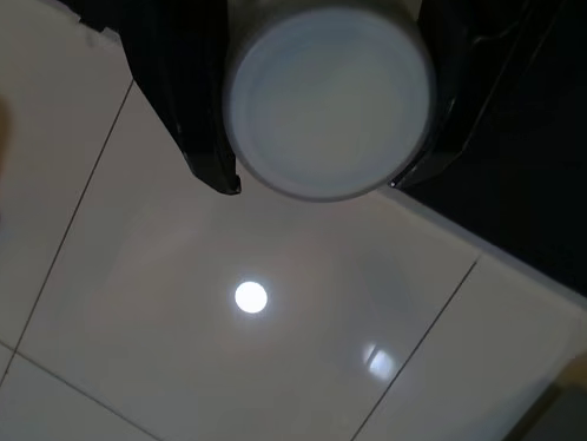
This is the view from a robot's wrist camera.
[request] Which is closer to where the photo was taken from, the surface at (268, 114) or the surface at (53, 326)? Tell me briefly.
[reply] The surface at (268, 114) is closer to the camera.
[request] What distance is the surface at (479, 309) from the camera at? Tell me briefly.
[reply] Depth: 76.3 cm.
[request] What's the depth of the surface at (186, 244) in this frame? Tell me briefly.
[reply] The surface at (186, 244) sits about 79.2 cm away.
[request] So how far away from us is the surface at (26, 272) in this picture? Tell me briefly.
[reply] Roughly 82.4 cm.
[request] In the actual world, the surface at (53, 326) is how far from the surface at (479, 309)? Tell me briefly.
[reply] I get 74.6 cm.
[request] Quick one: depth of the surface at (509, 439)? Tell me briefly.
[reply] About 80.8 cm.
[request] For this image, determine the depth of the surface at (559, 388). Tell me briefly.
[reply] It's roughly 78.0 cm from the lens.
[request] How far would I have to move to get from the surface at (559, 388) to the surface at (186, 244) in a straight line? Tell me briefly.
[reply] It comes to 66.5 cm.
